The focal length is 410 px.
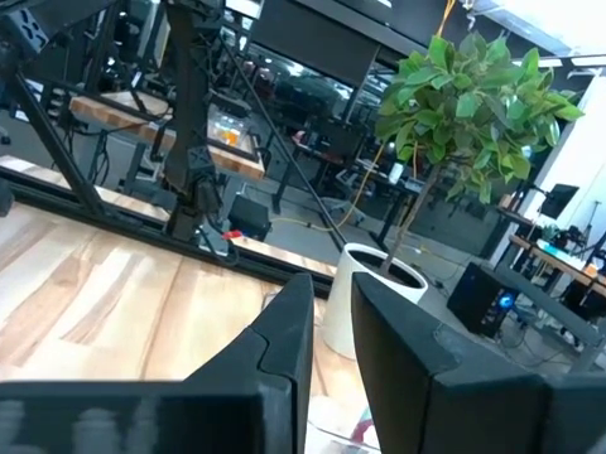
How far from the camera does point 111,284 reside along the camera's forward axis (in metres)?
0.532

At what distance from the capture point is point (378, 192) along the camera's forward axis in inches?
190.39

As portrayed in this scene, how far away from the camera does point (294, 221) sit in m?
4.276

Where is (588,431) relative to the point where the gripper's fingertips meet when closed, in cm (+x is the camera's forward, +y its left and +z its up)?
(-7.2, -1.7, -0.1)

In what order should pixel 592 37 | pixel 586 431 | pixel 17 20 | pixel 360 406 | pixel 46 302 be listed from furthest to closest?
pixel 592 37 > pixel 360 406 > pixel 46 302 > pixel 17 20 > pixel 586 431

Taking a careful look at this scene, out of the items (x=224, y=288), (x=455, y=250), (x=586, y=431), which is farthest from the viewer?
(x=455, y=250)

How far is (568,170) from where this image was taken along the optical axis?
446.3 cm

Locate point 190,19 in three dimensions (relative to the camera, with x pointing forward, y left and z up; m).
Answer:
(0.524, 0.146, 0.267)

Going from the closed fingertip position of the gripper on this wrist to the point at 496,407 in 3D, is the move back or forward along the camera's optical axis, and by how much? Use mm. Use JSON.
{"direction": "back", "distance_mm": 66}

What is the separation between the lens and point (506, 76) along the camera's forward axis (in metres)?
0.443

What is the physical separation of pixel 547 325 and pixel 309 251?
7.409 feet

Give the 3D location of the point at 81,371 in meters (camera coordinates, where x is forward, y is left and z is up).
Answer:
(0.382, 0.207, -0.135)

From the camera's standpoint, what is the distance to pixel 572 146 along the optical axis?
14.751 ft

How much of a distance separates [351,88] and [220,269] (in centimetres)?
409.9

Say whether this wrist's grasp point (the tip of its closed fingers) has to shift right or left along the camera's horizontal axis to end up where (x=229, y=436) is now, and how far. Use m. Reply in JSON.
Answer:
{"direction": "left", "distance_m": 0.016}

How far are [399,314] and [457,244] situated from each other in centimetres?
556.1

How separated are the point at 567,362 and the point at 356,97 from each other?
316.6 centimetres

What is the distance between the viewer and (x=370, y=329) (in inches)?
3.41

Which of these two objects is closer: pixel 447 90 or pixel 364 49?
pixel 447 90

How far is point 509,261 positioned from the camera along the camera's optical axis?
3.883m

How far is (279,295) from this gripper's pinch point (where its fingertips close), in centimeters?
2.5

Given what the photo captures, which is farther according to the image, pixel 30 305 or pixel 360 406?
pixel 360 406

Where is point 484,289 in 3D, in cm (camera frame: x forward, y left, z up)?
(347.9, -152.7, -52.7)

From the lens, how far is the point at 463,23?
4.518 metres

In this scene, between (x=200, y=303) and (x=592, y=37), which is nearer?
(x=200, y=303)

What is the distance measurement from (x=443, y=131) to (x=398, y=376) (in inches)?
17.42

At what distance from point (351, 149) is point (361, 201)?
657 mm
